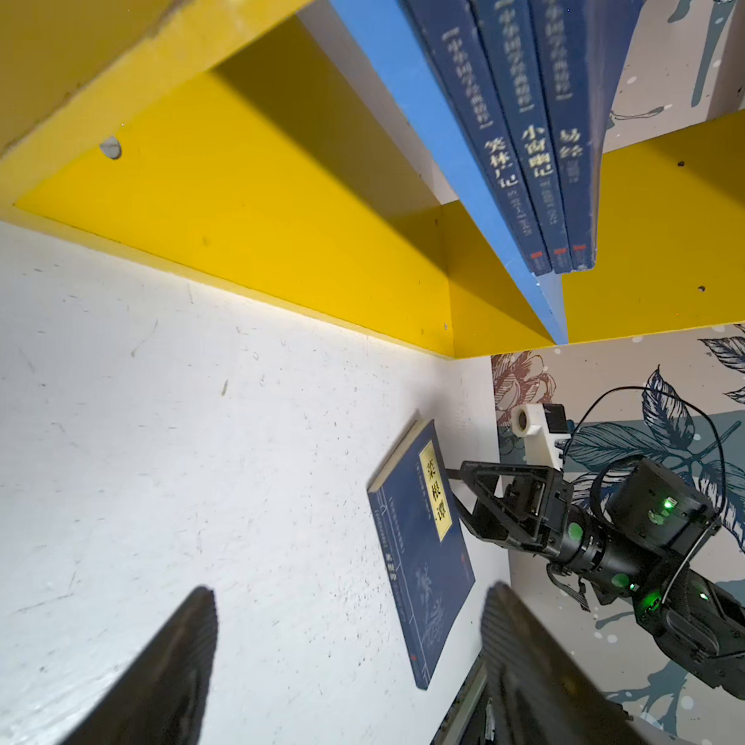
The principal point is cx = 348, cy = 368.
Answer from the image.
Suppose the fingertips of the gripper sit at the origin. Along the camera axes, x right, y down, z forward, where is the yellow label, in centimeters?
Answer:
(8.7, 5.4, 33.9)
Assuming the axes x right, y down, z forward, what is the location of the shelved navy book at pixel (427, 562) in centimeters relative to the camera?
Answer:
(7.6, 18.0, 40.5)
